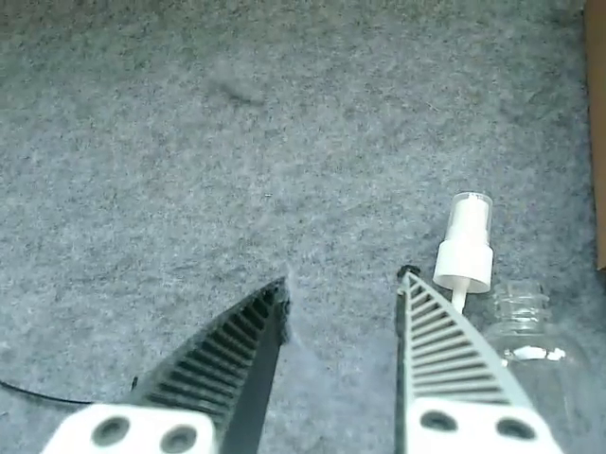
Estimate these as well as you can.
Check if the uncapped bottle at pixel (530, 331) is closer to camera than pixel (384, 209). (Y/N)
Y
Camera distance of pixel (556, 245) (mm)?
189 mm from the camera.
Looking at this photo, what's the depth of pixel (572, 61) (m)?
0.219 m.
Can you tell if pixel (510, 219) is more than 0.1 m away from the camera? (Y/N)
Y
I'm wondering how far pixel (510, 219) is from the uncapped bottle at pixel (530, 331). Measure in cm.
It comes to 5.0 cm.
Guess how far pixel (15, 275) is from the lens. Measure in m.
Looks like 0.229 m.
